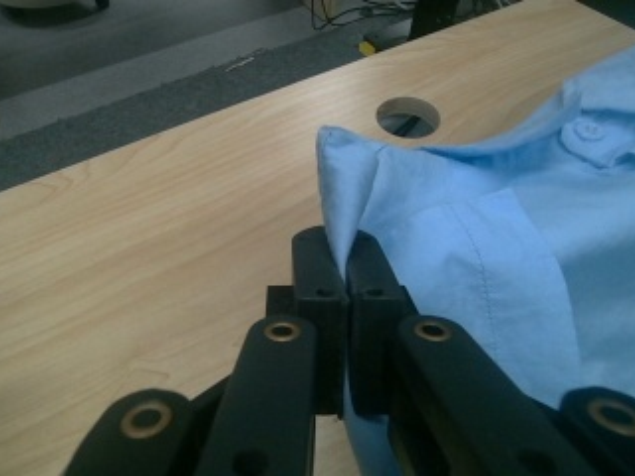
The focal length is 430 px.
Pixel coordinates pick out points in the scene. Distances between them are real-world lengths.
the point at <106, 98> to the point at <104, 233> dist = 122cm
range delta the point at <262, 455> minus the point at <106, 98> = -124cm
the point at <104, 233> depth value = 27cm
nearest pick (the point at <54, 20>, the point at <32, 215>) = The point at <32, 215>
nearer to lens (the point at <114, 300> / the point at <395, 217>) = The point at <395, 217>
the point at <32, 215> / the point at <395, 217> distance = 26cm
